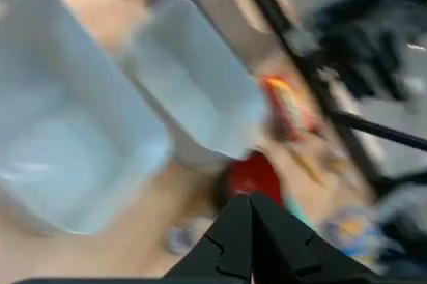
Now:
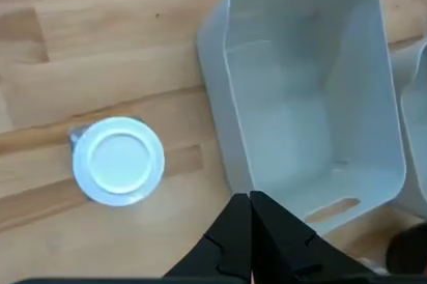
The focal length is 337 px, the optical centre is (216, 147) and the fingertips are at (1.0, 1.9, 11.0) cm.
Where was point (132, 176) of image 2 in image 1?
out of view
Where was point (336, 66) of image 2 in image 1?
[74, 78]
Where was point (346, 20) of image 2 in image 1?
[54, 35]
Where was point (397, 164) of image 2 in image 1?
[155, 129]
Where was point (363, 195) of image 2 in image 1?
[142, 169]
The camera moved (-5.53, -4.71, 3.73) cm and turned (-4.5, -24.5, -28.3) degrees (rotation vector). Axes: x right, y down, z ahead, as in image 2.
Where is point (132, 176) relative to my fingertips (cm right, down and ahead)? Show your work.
In image 1: out of view, so can't triangulate
Estimated depth: about 16.5 cm
Right of the camera = (x - centre x) * depth / focal length = (132 - 216) * 16.5 / 337 = -4.1 cm
Down from the camera = (y - centre y) * depth / focal length = (176 - 147) * 16.5 / 337 = 1.4 cm
From the fingertips = (right, down, depth) - fingertips = (-4.1, 1.4, 16.5) - (1.0, 1.9, 11.0) = (-5.1, -0.5, 5.5) cm
Between the fingers? no
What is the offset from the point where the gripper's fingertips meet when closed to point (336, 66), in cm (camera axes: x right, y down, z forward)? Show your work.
In image 1: (74, 78)
Lens distortion: small
Without the rotation = (74, 78) rotated by (4.5, 24.5, 28.3) degrees = (272, 32)
Shift in x = 272 - 336 = -64 px
Pixels from centre = 272 - 216 = 56 px
Depth = (focal length * move right - pixels from centre * move ahead) / shift = (337 * (-5.53) - 56 * 3.73) / (-64) = (-1863.61 - 208.88) / (-64) = -2072.49 / (-64) = 32.4 cm
Right of the camera = (x - centre x) * depth / focal length = (336 - 216) * 32.4 / 337 = 11.5 cm
Down from the camera = (y - centre y) * depth / focal length = (66 - 147) * 32.4 / 337 = -7.8 cm
From the fingertips = (right, down, depth) - fingertips = (11.5, -7.8, 32.4) - (1.0, 1.9, 11.0) = (10.5, -9.7, 21.4) cm
Between the fingers? no
